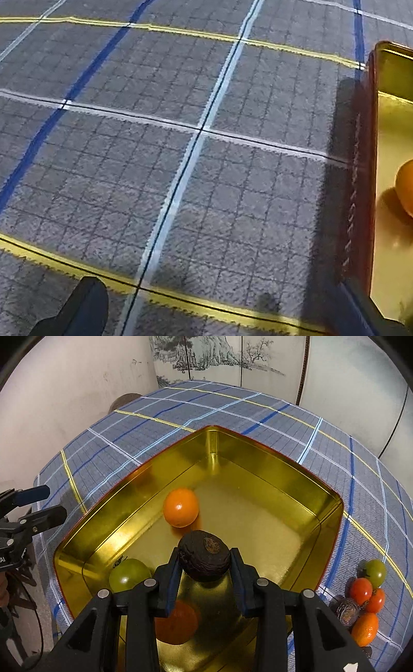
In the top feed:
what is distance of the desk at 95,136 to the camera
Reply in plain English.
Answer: I'd estimate 235 mm.
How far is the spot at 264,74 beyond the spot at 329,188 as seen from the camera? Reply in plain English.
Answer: Roughly 62 mm.
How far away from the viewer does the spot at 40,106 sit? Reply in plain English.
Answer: Estimated at 253 mm.
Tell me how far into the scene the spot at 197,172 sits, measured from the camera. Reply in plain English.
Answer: It's 219 mm away.
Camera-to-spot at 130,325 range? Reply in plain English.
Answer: Approximately 165 mm.
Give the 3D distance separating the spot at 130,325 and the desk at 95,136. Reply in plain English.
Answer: approx 124 mm
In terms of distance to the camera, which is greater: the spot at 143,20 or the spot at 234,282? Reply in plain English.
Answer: The spot at 143,20, by depth.
